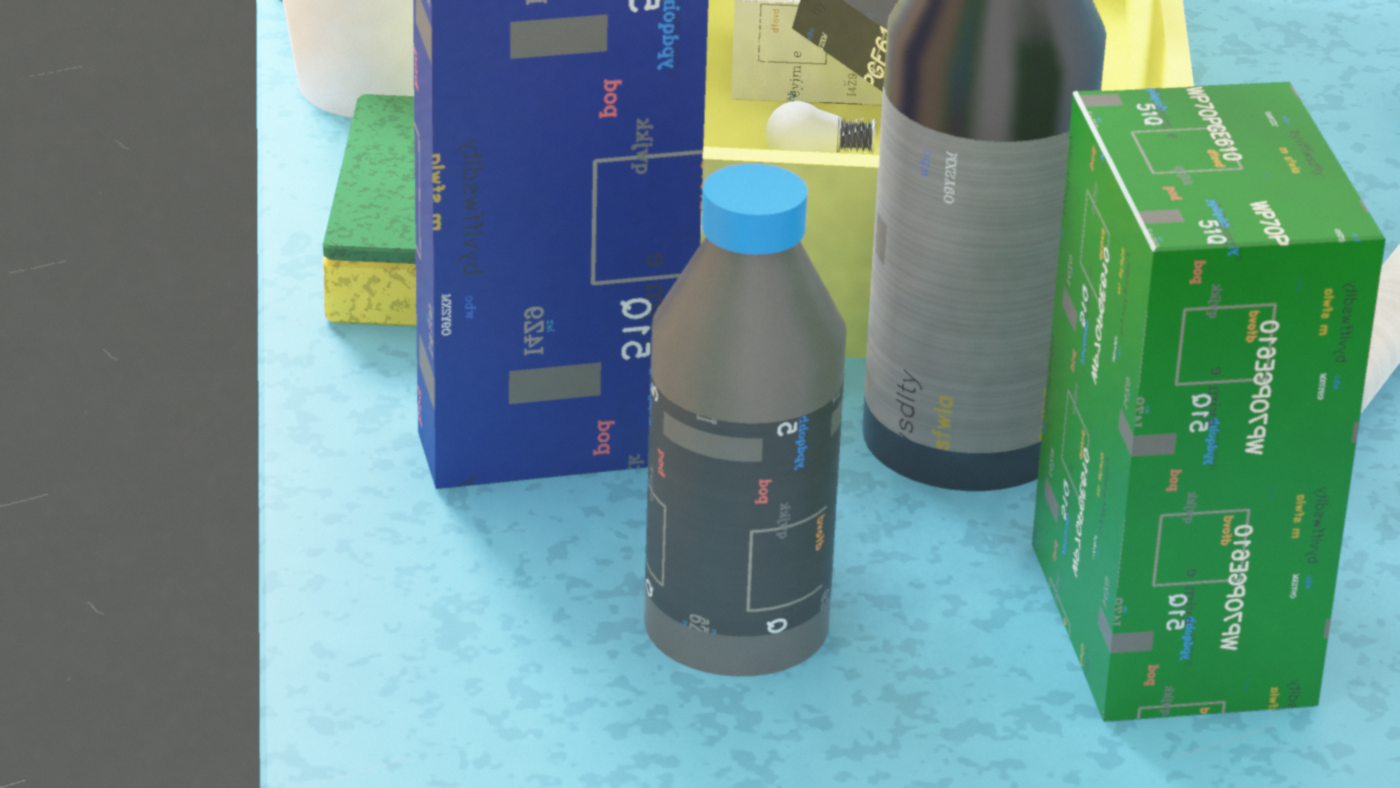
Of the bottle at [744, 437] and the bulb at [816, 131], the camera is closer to the bottle.
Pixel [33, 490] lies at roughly 2521 millimetres from the camera.
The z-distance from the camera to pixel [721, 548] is 1142 millimetres.
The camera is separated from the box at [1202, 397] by 1093 millimetres.
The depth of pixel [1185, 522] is 1116 millimetres.
